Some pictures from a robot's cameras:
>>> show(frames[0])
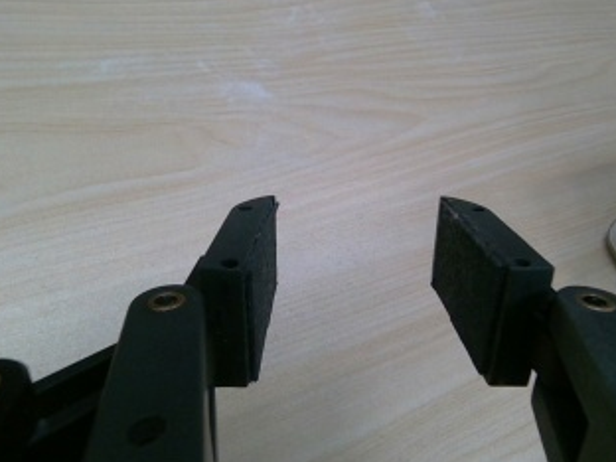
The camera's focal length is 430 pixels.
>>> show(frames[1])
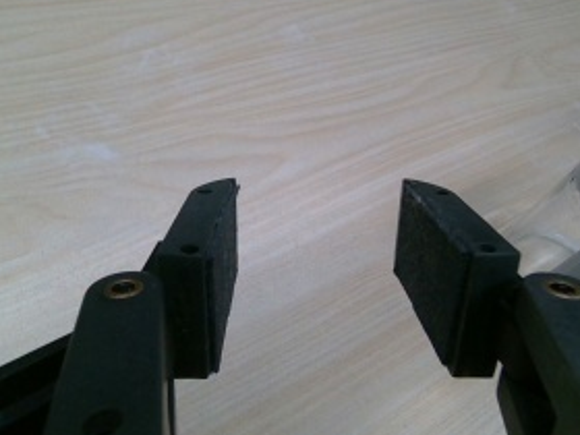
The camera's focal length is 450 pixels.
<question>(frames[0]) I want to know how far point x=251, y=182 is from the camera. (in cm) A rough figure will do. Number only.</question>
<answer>19</answer>
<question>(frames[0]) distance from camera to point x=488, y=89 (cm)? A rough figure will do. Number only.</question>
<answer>27</answer>
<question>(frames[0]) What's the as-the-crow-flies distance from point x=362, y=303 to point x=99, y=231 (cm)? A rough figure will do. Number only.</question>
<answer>10</answer>
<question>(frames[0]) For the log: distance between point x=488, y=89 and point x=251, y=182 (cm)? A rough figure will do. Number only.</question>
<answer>18</answer>
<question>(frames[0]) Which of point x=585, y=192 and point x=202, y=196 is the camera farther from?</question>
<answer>point x=585, y=192</answer>
